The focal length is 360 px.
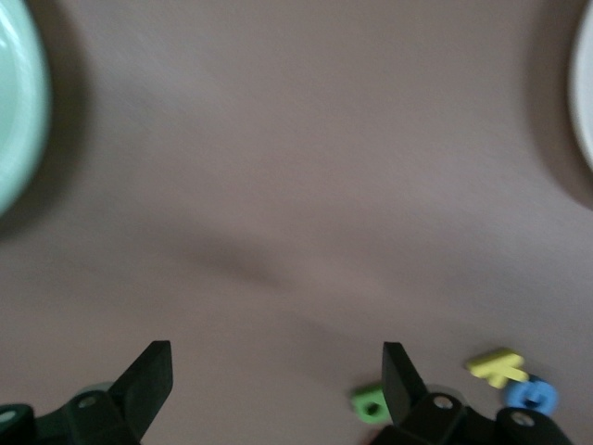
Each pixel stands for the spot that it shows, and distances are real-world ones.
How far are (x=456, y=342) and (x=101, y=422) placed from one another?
0.230 metres

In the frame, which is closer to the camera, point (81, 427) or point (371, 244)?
point (81, 427)

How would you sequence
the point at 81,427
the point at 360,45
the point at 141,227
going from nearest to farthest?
the point at 81,427 < the point at 360,45 < the point at 141,227

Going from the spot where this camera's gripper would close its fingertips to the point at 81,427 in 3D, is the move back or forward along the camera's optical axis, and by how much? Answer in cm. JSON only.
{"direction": "back", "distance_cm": 7.3}

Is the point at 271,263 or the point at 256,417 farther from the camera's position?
the point at 256,417

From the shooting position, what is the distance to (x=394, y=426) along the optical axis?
0.088 m

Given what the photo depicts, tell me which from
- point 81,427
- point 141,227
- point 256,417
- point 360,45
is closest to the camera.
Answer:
point 81,427

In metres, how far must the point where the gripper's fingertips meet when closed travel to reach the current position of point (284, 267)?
0.084

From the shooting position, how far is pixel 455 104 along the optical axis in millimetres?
221

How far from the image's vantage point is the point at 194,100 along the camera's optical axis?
22.0 cm

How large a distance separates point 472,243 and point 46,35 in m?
0.294

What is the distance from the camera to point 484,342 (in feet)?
0.828

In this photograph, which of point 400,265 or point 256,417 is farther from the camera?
point 256,417

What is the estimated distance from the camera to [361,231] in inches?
9.31

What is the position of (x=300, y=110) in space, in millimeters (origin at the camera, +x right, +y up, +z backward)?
(1, 71, -222)

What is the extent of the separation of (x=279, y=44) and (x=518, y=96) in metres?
0.151

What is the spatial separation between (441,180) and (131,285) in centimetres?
21.7

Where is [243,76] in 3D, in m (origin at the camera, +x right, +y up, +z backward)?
(-0.034, 0.091, -0.218)

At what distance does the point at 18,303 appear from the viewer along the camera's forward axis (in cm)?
24.4

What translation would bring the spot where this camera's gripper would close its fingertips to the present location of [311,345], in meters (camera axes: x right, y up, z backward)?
(0.019, -0.021, -0.088)

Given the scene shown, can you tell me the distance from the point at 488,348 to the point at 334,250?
0.132 meters

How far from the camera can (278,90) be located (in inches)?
8.63

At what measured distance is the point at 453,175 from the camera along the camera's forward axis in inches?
9.05

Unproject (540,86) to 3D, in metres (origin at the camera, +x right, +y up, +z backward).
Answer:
(0.149, 0.086, -0.219)

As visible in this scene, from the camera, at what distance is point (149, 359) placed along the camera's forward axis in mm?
131

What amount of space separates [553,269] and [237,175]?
0.221 meters

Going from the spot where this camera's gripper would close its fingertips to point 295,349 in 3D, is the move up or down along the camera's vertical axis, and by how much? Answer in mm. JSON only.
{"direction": "down", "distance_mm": 24}
